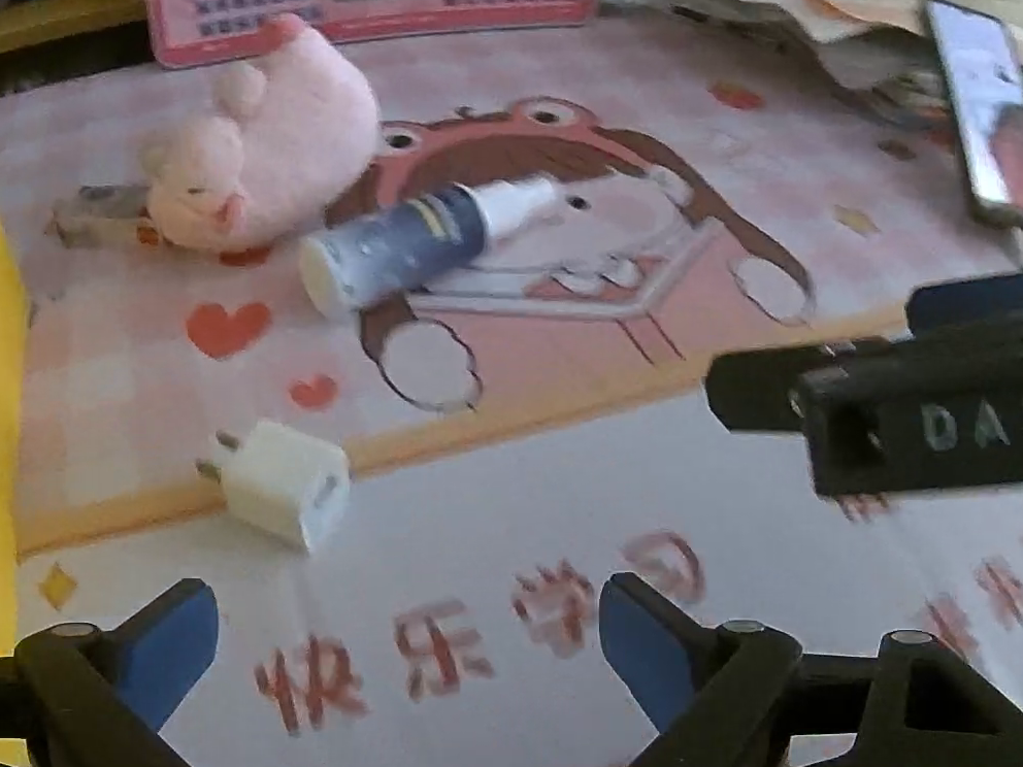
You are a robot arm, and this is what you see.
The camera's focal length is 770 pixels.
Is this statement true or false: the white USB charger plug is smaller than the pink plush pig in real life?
True
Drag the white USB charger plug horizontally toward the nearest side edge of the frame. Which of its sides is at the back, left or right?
Right
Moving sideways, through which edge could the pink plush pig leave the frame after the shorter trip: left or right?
Left
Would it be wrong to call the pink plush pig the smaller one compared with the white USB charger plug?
Yes
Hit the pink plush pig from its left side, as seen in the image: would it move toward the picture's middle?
Yes
